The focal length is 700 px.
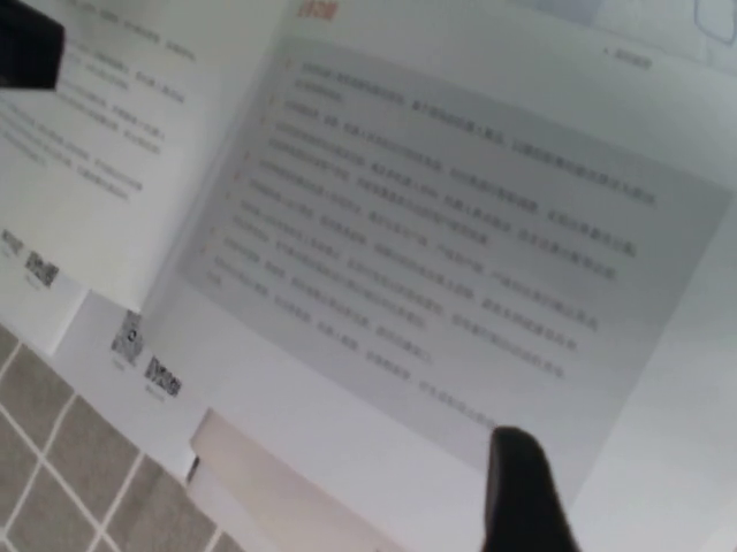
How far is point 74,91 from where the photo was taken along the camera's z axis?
0.994ft

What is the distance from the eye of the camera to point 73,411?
30.2 centimetres

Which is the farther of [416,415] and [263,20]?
[263,20]

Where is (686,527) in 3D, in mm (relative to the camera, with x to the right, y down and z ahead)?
(77, 57, 170)

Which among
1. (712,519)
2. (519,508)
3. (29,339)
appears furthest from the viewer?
(29,339)

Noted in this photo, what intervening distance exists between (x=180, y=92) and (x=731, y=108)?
0.20 meters

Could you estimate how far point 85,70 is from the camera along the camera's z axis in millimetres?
301

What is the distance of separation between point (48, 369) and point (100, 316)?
1.75 inches

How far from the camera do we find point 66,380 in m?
0.30

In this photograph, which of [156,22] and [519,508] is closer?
[519,508]

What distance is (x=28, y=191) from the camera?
12.13 inches

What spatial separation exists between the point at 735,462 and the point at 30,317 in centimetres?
27.8

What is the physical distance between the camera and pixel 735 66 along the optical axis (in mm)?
179

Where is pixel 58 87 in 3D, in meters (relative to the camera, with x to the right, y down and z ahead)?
(-0.136, -0.090, 0.310)

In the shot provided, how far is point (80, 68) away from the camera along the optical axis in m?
0.30

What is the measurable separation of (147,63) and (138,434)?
0.15 m

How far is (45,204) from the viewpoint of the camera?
30.0 centimetres

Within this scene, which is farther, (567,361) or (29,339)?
(29,339)

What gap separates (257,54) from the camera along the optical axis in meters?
0.26

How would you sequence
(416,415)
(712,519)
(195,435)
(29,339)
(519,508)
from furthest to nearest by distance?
1. (29,339)
2. (195,435)
3. (416,415)
4. (712,519)
5. (519,508)

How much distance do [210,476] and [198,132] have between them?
13.1cm

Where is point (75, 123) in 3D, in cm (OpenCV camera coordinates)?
(-12.3, -7.1, 29.8)

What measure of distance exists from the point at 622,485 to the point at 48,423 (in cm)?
24.3
